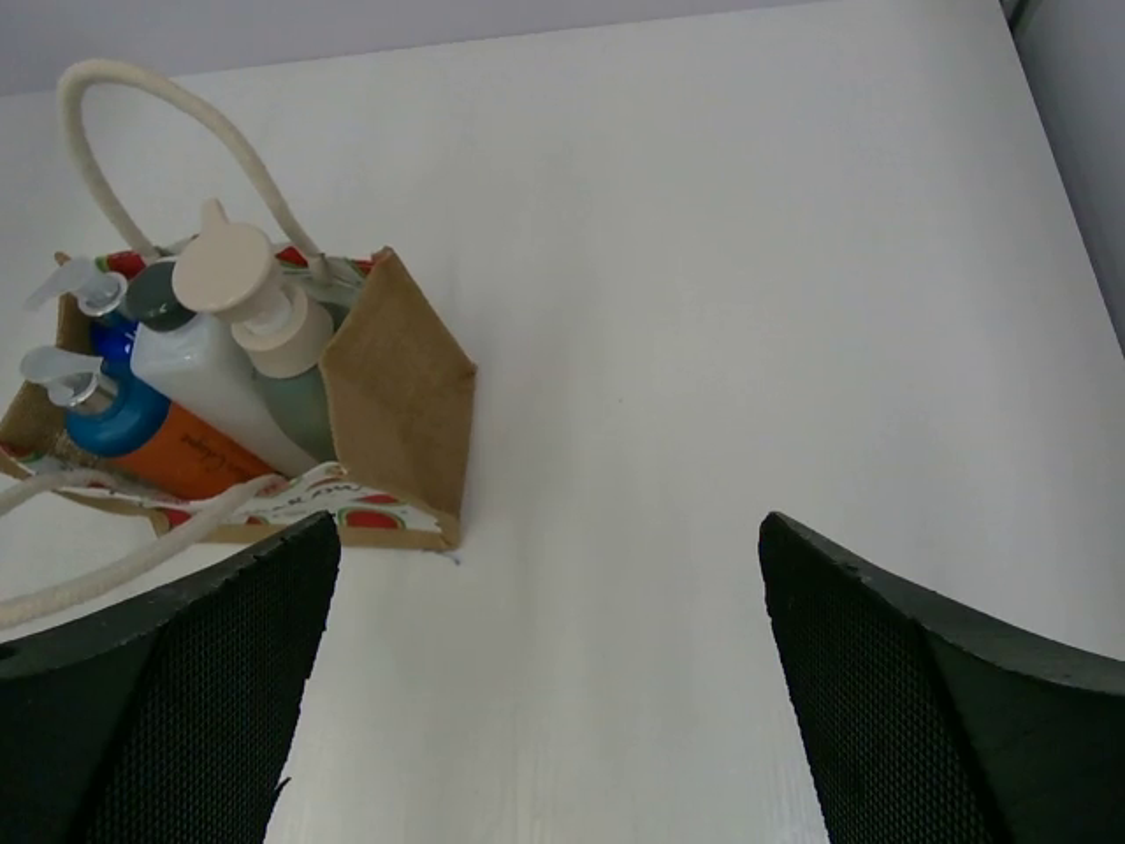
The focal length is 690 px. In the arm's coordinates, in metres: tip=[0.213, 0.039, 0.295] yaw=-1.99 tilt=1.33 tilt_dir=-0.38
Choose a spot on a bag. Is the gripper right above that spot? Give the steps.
Bag: at (399, 378)
Going straight down, the gripper lands at: (625, 674)
Offset right in the picture ≈ -0.124 m
Offset up in the picture ≈ 0.159 m
Picture right, in the arm's axes = (cos(yaw), sin(yaw)) = (cos(-1.99), sin(-1.99)) = (-0.407, -0.913)
Picture up, in the arm's axes = (-sin(yaw), cos(yaw)) = (0.913, -0.407)
Move = offset right × picture right + offset up × picture up = -0.124 × (-0.407, -0.913) + 0.159 × (0.913, -0.407) = (0.196, 0.048) m
Target = tip + move = (0.213, 0.039) + (0.196, 0.048) = (0.409, 0.087) m
Distance to move = √(0.196² + 0.048²) = 0.202 m
Lined up (within 0.02 m)? 0.202 ≥ 0.02, so no
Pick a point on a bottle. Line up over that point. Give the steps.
Bottle: at (118, 417)
Going straight down, the gripper lands at: (625, 674)
Offset right in the picture ≈ -0.252 m
Offset up in the picture ≈ 0.113 m
Picture right, in the arm's axes = (cos(yaw), sin(yaw)) = (cos(-1.99), sin(-1.99)) = (-0.407, -0.913)
Picture up, in the arm's axes = (-sin(yaw), cos(yaw)) = (0.913, -0.407)
Move = offset right × picture right + offset up × picture up = -0.252 × (-0.407, -0.913) + 0.113 × (0.913, -0.407) = (0.206, 0.184) m
Target = tip + move = (0.213, 0.039) + (0.206, 0.184) = (0.419, 0.223) m
Distance to move = √(0.206² + 0.184²) = 0.276 m
Lined up before moving (within 0.02 m)? 0.276 ≥ 0.02, so no
